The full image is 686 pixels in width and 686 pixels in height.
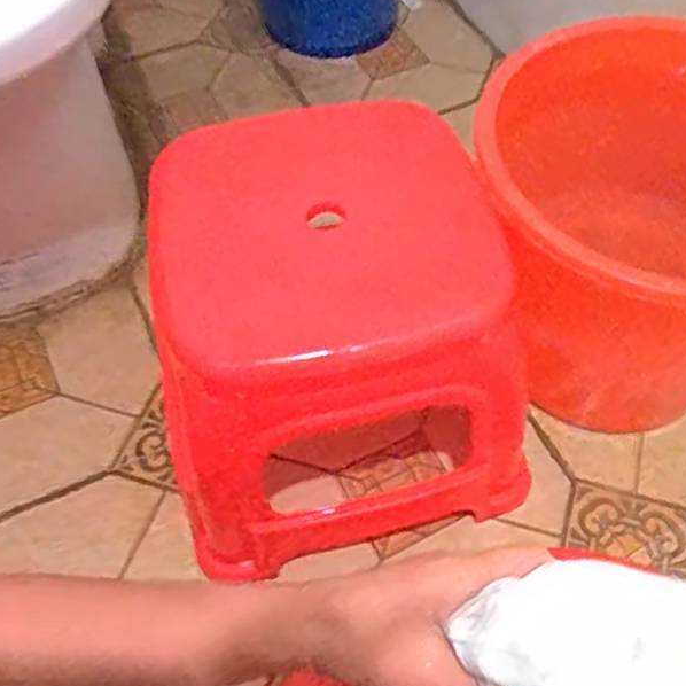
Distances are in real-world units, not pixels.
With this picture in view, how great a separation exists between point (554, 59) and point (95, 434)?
0.55m

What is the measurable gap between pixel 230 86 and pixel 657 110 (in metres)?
0.63

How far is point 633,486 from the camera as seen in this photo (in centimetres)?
73.5

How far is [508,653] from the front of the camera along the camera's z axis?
327mm

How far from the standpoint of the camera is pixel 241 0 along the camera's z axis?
1078mm

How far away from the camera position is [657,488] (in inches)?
28.81

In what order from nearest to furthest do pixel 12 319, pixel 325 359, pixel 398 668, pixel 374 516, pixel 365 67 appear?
pixel 398 668 → pixel 325 359 → pixel 374 516 → pixel 12 319 → pixel 365 67

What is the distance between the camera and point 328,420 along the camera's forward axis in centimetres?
55.1

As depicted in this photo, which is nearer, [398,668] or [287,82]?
[398,668]

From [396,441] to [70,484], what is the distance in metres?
0.30

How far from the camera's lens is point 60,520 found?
2.432 feet

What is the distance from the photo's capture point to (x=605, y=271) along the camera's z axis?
0.54 m

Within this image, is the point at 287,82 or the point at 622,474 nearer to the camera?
the point at 622,474

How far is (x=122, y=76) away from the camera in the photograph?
3.481ft

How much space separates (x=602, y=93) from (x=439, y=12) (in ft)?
1.83

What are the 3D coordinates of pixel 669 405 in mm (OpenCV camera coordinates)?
(307, 59, 716)

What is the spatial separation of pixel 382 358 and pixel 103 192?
0.46 meters

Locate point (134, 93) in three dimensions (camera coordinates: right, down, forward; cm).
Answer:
(-27.7, -33.6, 105.9)

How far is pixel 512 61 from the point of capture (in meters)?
0.65

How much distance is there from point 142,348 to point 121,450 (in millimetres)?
112

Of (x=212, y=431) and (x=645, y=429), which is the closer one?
(x=212, y=431)

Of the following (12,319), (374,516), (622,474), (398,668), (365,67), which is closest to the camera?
(398,668)

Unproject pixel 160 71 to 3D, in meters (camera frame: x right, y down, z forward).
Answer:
(-0.249, -0.372, 1.076)
